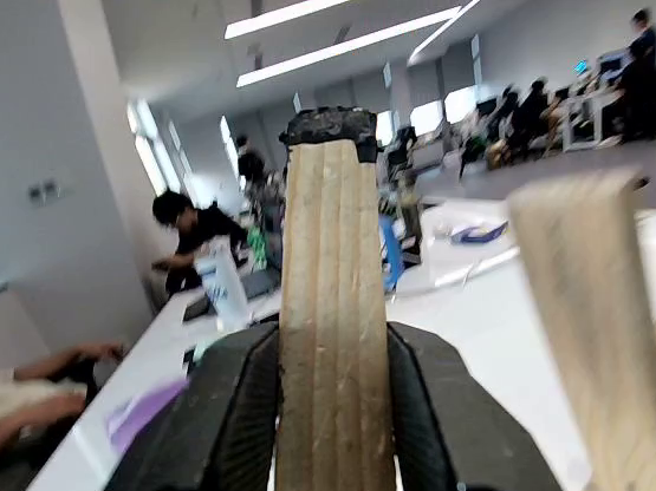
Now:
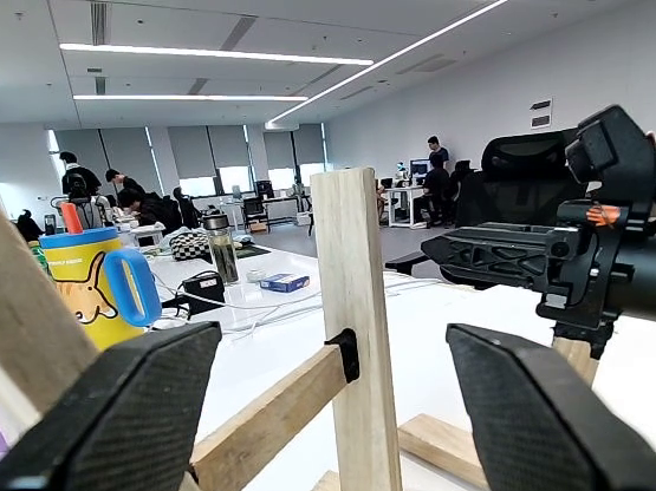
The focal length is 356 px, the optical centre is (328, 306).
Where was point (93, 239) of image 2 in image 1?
hidden
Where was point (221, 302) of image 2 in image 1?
[418, 261]
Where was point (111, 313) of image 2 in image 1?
hidden
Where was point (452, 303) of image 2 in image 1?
out of view
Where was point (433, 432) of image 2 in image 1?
out of view
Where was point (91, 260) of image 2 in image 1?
hidden
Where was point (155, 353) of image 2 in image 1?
on the gripper
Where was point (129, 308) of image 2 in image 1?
hidden
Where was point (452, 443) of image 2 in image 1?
out of view
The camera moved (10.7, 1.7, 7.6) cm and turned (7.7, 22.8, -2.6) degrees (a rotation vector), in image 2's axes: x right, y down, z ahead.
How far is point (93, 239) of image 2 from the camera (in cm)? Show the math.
Match in image 1: hidden, so can't triangulate
Depth ≈ 42.9 cm
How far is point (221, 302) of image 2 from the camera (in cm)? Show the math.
Match in image 1: (418, 261)
Lens distortion: small
With the camera's turn undone = (418, 261) rotated by (-7.7, -22.8, 2.6) degrees = (275, 311)
Disparity in x = 275 - 221 = 54 px
Pixels from centre = 275 - 328 = -53 px
Depth = (focal length * move right - pixels from centre * move ahead) / disparity = (356 * 10.7 - (-53) * 7.6) / 54 = (3809.2 - (-402.8)) / 54 = 4212 / 54 = 78.0 cm
